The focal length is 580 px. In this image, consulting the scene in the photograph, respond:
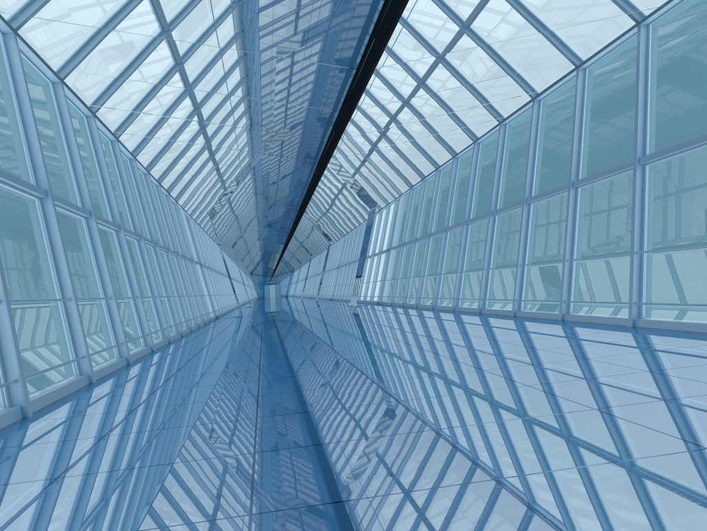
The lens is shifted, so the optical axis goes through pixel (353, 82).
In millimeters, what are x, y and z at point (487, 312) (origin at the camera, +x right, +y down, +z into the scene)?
(2981, 5121, 13045)

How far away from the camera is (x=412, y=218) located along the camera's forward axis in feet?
124

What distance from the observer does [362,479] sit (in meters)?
2.60

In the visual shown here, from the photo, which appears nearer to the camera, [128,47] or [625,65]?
[128,47]

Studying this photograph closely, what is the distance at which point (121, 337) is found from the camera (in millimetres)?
8713

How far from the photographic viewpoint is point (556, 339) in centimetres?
712

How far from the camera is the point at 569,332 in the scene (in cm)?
775

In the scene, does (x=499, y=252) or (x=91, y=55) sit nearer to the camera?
(x=91, y=55)

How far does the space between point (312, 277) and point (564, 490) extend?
204ft

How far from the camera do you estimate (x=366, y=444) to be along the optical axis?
3173 millimetres

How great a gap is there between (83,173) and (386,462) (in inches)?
314

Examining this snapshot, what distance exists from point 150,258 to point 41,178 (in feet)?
53.7

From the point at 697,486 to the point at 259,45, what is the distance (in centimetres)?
616

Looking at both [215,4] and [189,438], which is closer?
[189,438]

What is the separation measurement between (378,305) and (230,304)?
6.15 m

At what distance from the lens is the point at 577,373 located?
15.6 ft

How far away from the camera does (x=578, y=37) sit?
9298 millimetres

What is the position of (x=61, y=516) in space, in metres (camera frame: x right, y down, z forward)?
(-1.23, 1.82, 2.46)

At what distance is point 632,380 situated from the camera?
14.0 feet

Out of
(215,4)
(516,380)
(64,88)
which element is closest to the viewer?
(516,380)

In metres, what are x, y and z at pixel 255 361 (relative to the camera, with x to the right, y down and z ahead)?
(-1.28, 3.60, 7.58)

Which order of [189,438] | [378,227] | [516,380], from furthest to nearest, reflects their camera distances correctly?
[378,227] > [516,380] > [189,438]

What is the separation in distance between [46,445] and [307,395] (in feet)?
6.25
